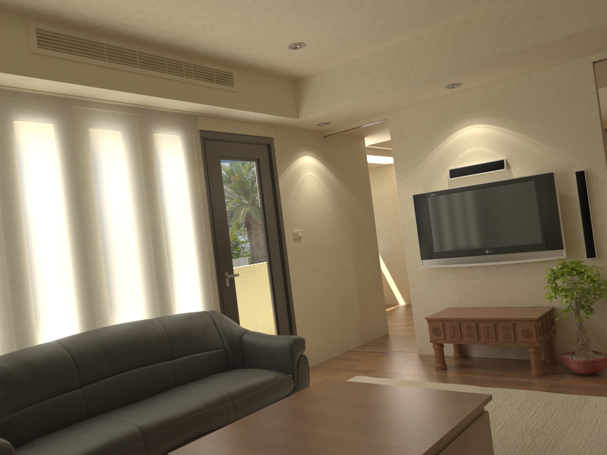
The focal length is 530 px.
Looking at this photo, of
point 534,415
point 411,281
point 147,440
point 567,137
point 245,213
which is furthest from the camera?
point 411,281

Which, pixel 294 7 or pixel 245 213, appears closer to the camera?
pixel 294 7

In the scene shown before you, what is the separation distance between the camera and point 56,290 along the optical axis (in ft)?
11.9

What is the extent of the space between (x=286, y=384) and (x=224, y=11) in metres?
2.66

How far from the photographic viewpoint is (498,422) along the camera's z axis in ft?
11.4

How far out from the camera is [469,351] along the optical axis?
5.24 meters

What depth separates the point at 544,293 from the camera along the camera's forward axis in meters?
4.76

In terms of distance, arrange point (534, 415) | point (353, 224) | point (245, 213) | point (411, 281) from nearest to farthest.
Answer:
point (534, 415), point (245, 213), point (411, 281), point (353, 224)

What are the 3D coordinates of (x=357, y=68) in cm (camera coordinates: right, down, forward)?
(51, -150, 494)

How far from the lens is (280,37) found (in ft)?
13.9

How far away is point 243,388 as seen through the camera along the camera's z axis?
11.4 feet

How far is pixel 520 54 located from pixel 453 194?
1.45 metres

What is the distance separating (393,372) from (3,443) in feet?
11.3

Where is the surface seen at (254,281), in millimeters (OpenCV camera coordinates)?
(-483, 530, 5189)

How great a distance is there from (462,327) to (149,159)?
3.10 m

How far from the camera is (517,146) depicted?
15.9ft

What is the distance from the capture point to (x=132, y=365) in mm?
3526

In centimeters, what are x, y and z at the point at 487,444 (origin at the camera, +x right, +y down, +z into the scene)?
(89, 106, 256)

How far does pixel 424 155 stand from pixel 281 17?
2.24 meters

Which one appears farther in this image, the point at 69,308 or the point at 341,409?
the point at 69,308

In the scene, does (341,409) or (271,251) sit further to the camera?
(271,251)

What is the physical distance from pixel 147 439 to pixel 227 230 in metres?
2.36

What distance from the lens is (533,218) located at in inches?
184
